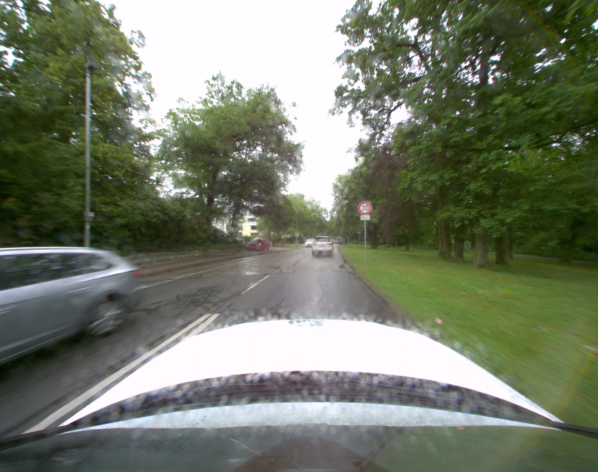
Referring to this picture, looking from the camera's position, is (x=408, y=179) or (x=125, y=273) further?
(x=408, y=179)

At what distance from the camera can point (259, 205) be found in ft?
88.9

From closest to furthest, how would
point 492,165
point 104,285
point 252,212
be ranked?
point 104,285
point 492,165
point 252,212

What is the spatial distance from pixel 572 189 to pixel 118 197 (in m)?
26.6

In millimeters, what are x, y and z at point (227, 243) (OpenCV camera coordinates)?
(-8352, 930, 24676)

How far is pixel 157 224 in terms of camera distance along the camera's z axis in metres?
12.6

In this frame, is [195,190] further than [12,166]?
Yes

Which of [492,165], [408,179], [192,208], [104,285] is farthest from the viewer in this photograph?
[192,208]

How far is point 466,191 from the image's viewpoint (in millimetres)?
10671

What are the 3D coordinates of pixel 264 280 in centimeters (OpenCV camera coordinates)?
(-132, 154, 760)

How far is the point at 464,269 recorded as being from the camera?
9629 millimetres

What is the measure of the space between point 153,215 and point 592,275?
72.2ft

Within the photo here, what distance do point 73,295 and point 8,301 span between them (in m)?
0.63

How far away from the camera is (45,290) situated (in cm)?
279

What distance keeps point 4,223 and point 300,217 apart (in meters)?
64.2

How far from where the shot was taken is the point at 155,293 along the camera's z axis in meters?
4.53

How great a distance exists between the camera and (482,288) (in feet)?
17.9

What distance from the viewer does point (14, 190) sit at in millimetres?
7042

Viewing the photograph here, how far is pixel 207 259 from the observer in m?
16.7

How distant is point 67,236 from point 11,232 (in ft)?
11.7

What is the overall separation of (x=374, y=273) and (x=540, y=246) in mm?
34698

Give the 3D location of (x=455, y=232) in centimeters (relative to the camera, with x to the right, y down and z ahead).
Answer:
(1039, -15, 1528)

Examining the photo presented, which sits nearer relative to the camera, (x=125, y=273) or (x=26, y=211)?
(x=125, y=273)
